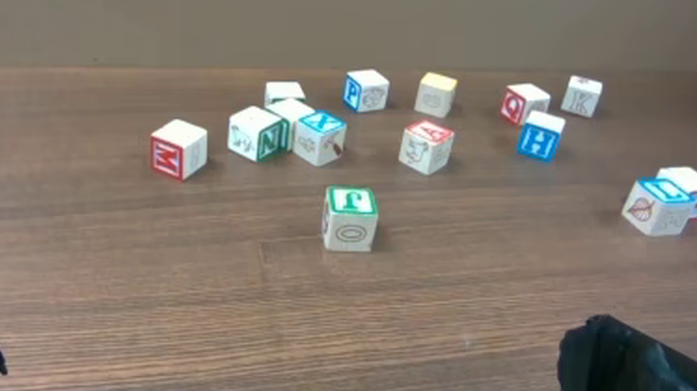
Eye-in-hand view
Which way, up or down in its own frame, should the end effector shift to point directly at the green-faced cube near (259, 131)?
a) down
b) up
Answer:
a) down
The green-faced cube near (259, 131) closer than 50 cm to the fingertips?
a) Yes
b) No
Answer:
a) Yes
